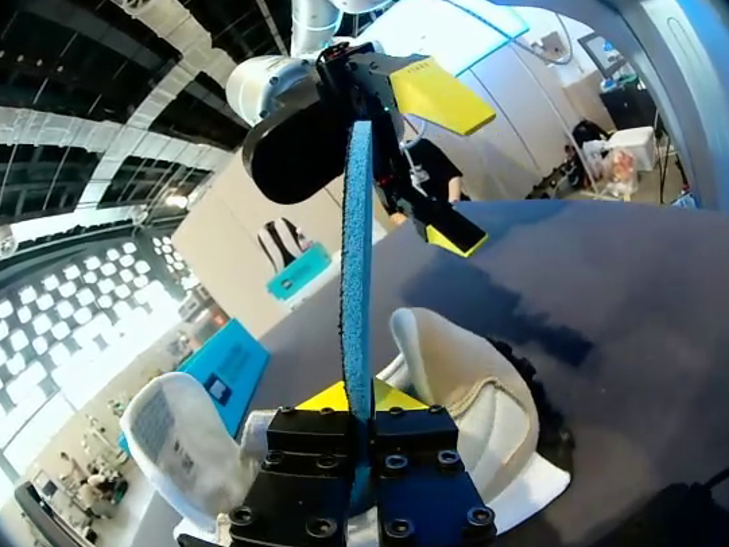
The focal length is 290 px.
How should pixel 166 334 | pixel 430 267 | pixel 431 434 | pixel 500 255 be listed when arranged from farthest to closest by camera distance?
pixel 166 334 → pixel 430 267 → pixel 500 255 → pixel 431 434

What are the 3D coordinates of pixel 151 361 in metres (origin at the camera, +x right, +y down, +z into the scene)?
(-4.333, 1.813, 4.418)

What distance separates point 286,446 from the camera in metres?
0.072

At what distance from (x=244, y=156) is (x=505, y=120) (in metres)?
2.442

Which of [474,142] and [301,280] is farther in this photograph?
[474,142]

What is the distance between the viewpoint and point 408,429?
73 millimetres

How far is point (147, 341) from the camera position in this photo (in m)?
4.660

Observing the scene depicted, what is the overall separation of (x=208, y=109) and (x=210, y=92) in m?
0.484

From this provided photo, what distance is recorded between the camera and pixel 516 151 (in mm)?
1991

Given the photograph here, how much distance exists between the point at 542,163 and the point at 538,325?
2515mm

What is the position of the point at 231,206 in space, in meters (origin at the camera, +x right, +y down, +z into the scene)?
(-1.146, -0.571, 2.215)

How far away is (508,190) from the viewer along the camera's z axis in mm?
2105

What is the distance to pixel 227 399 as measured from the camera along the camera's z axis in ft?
1.493

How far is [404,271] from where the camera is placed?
54.9 cm

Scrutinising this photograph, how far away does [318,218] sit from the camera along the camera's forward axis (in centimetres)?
220.9

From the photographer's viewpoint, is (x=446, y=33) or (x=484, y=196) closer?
(x=446, y=33)

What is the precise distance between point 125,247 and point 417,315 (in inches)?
295.37

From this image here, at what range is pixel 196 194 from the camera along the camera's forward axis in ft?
19.451

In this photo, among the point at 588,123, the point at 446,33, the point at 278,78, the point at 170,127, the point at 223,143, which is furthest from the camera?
the point at 223,143

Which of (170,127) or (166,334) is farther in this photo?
(166,334)

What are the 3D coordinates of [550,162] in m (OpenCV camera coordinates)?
(1.659, -0.986, 2.007)

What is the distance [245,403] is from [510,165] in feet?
7.918

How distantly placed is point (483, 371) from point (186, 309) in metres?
4.722
